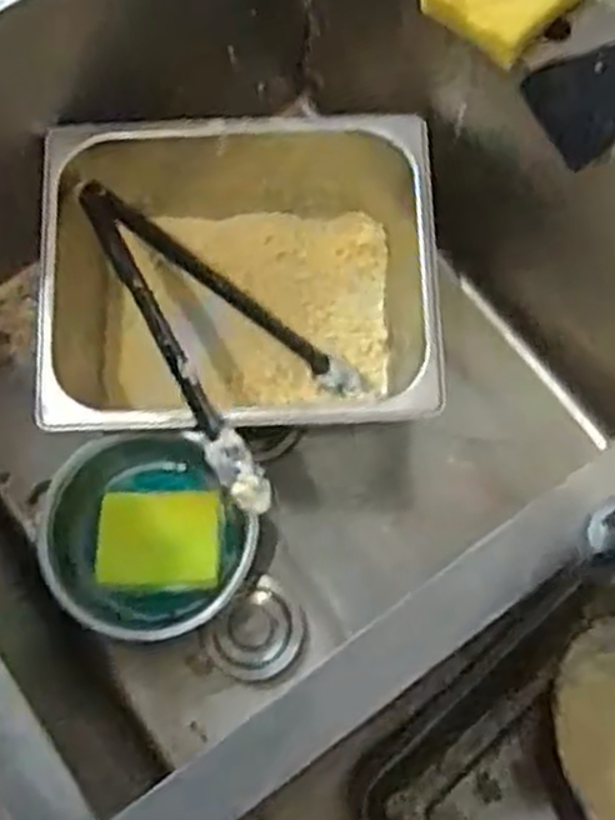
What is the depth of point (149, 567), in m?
0.790
